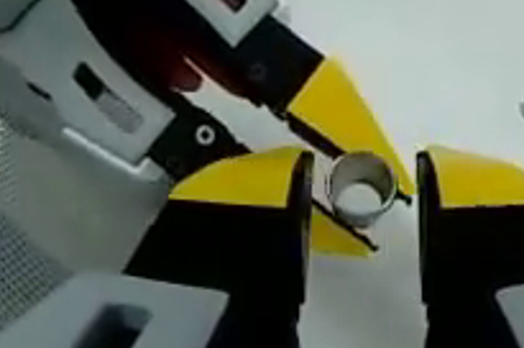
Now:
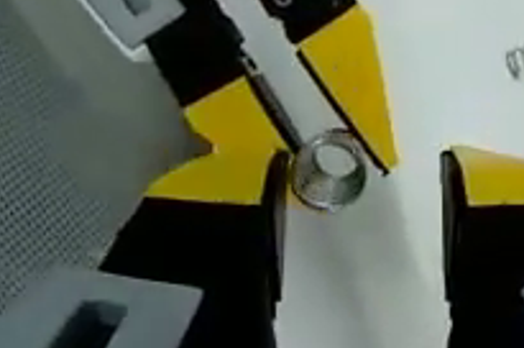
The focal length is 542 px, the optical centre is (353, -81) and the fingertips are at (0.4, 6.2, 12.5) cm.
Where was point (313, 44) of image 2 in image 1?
[299, 103]
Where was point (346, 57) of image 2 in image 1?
[334, 106]
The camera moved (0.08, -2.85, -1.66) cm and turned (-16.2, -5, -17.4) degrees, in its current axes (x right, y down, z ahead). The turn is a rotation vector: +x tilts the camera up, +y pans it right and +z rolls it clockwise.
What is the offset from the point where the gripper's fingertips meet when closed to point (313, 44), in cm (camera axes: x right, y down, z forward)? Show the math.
Same point in image 1: (299, 103)
Lens distortion: small
Without the rotation = (299, 103) rotated by (16.2, 5, 17.4) degrees = (320, -71)
Shift in y = -71 - 44 = -115 px
Pixels from centre = -71 - (-81) = 10 px
Depth = (focal length * move down - pixels from centre * move ahead) / shift = (542 * (-2.85) - 10 * (-1.66)) / (-115) = (-1544.7 - (-16.6)) / (-115) = -1528.1 / (-115) = 13.3 cm
Right of the camera = (x - centre x) * depth / focal length = (313 - 353) * 13.3 / 542 = -1.0 cm
Down from the camera = (y - centre y) * depth / focal length = (44 - (-81)) * 13.3 / 542 = 3.1 cm
Offset = (right, down, depth) - fingertips = (-1.0, 3.1, 13.3) - (0.4, 6.2, 12.5) = (-1.4, -3.1, 0.8) cm
Would the fingertips close on that exact spot? no
